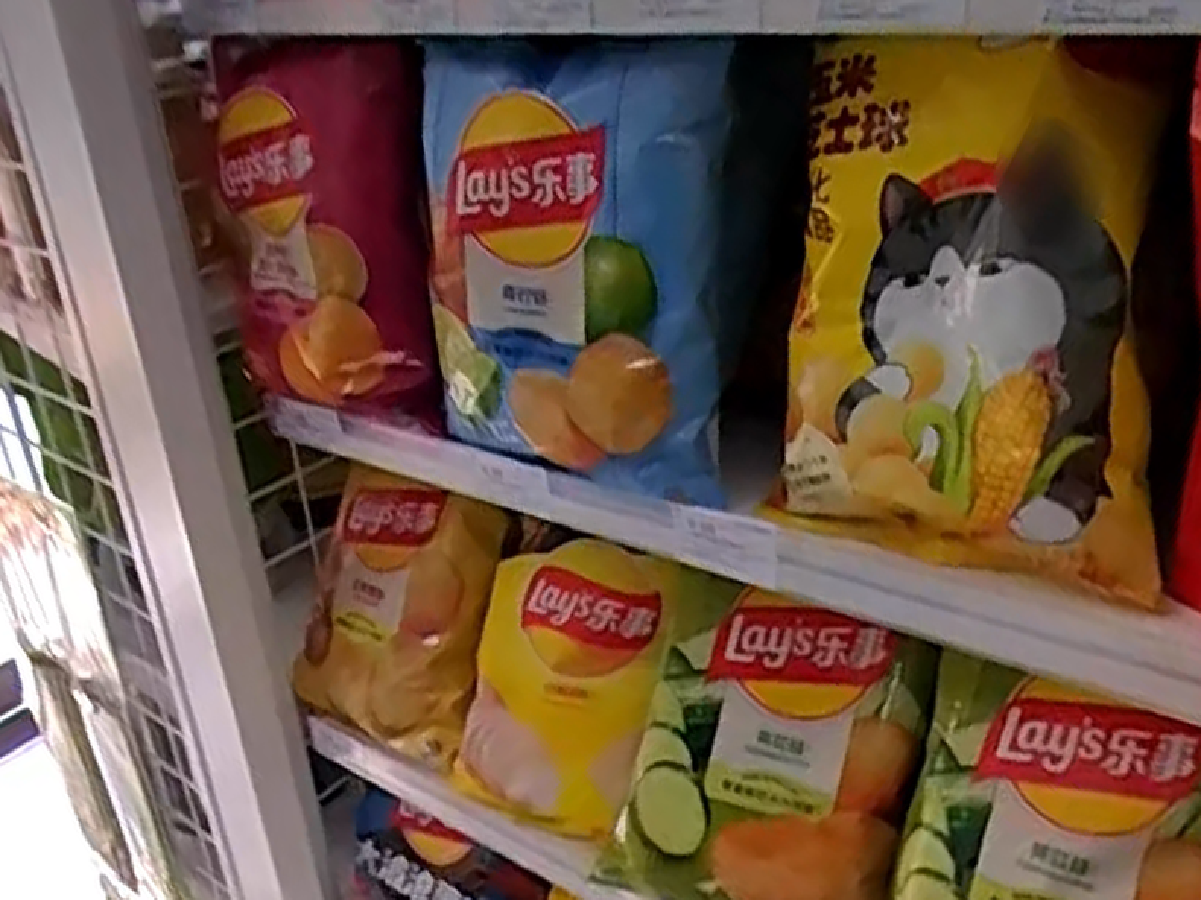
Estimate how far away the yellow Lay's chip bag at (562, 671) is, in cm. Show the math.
Edges: (599, 539), (529, 821)
Actual size ≈ 16.2 cm
Size in the image = √((599 − 529)² + (821 − 539)²) = 291 px
Focal length ≈ 1180 px
Depth = focal length × actual size / size in the image = 1180 × 16.2 / 291 = 65.7 cm
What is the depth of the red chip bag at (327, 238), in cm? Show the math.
Edges: (312, 39), (337, 409)
Actual size ≈ 19.1 cm
Size in the image = √((337 − 312)² + (409 − 39)²) = 371 px
Depth = focal length × actual size / size in the image = 1180 × 19.1 / 371 = 60.7 cm
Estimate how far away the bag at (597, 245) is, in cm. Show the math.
Edges: (583, 42), (583, 475)
Actual size ≈ 19.1 cm
Size in the image = 475 − 42 = 433 px
Depth = focal length × actual size / size in the image = 1180 × 19.1 / 433 = 52.1 cm
